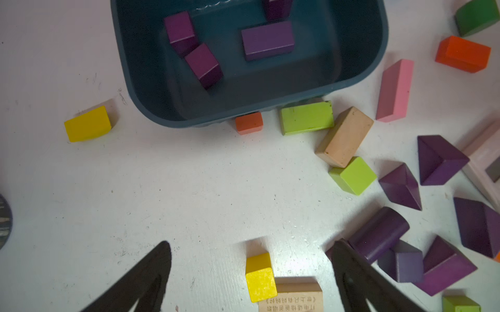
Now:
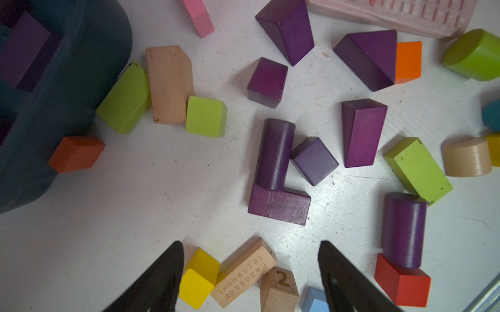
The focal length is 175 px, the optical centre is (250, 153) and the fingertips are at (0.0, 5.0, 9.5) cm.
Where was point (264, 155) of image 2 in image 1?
[375, 231]
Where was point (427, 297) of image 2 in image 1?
out of view
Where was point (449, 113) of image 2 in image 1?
out of view
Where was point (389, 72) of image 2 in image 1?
[494, 249]
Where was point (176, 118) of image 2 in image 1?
[340, 162]
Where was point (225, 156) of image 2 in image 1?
[334, 204]
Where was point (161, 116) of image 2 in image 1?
[331, 152]
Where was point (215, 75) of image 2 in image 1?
[367, 149]
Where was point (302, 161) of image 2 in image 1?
[400, 259]
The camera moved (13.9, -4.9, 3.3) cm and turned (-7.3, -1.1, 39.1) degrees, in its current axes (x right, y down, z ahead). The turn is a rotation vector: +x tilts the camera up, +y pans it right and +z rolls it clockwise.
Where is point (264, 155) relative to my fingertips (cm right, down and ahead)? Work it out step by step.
Match in image 1: (375, 231)
Lens distortion: small
With the camera's turn undone = (375, 231) rotated by (7.3, 1.1, -39.1) degrees = (392, 113)
Shift in x = 392 - 264 = 128 px
Pixels from centre = 392 - 250 = 142 px
Depth = (focal length * move right - pixels from centre * move ahead) / shift = (175 * 13.9 - 142 * 3.3) / 128 = (2432.5 - 468.6) / 128 = 1963.9 / 128 = 15.3 cm
Right of the camera = (x - centre x) * depth / focal length = (264 - 250) * 15.3 / 175 = 1.2 cm
Down from the camera = (y - centre y) * depth / focal length = (155 - 153) * 15.3 / 175 = 0.2 cm
From the fingertips = (right, down, depth) - fingertips = (1.2, 0.2, 15.3) - (0.0, 5.0, 9.5) = (1.2, -4.8, 5.8) cm
Is that point where the fingertips would close? no
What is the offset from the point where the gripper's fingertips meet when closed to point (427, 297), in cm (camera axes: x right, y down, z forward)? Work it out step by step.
Match in image 1: out of view, so can't triangulate
Depth by eye ~ 16.1 cm
Right of the camera ~ 16.3 cm
Down from the camera ~ 12.5 cm
From the fingertips = (right, down, depth) - fingertips = (16.3, 12.5, 16.1) - (0.0, 5.0, 9.5) = (16.3, 7.5, 6.6) cm
Is that point where the fingertips would close? no
